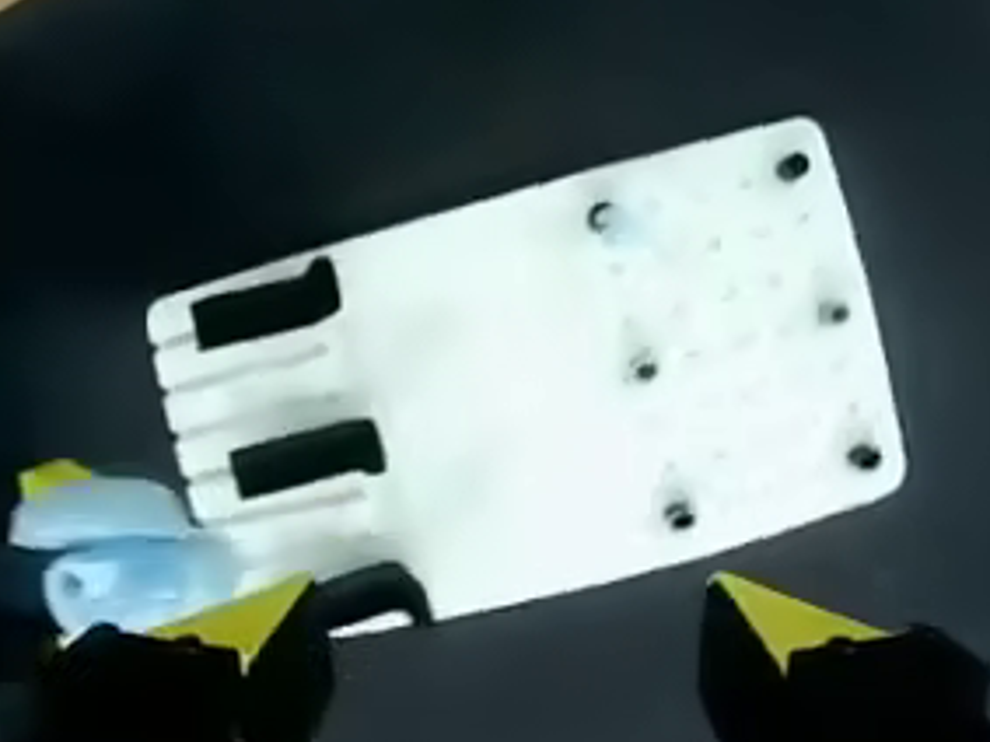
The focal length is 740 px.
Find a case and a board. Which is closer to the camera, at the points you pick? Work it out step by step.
Case: pixel (120, 554), depth ≈ 15.2 cm
Board: pixel (526, 369), depth ≈ 28.8 cm
Compare the depths: 15.2 < 28.8
Answer: case
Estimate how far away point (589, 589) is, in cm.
29.0
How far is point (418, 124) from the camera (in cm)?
29.7
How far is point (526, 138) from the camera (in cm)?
29.6
